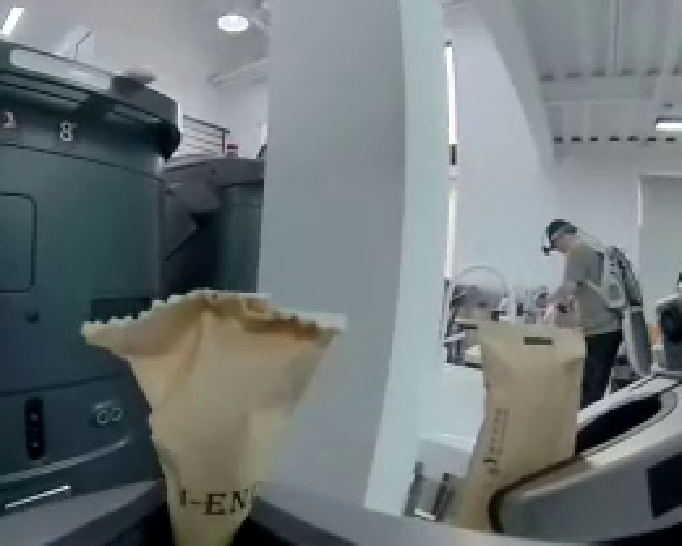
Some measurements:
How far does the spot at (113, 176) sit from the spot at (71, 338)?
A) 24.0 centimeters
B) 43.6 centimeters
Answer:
A
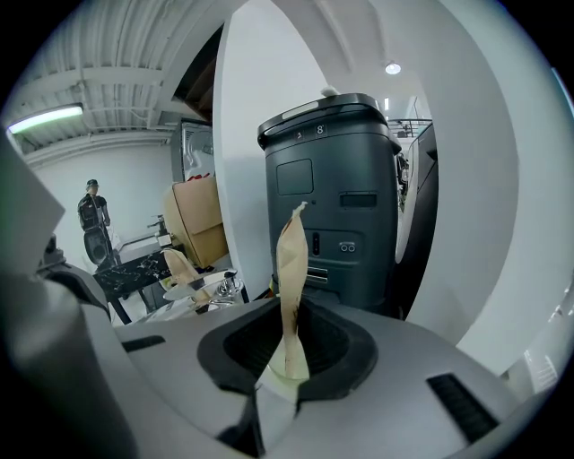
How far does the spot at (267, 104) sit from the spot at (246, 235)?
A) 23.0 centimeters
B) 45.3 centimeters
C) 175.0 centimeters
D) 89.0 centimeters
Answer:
D
